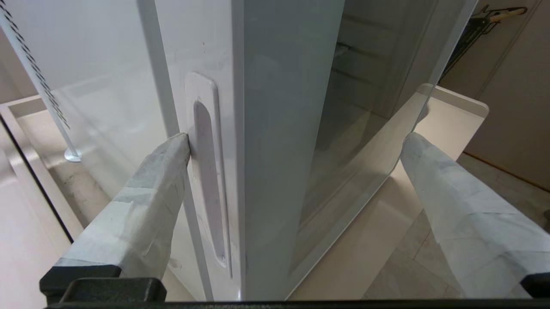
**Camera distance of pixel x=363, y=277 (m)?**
Around 0.375 meters

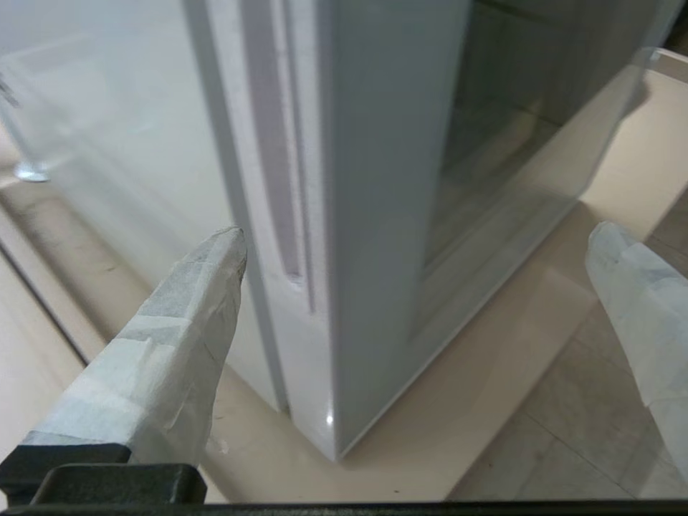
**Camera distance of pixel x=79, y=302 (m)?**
Around 0.406 meters

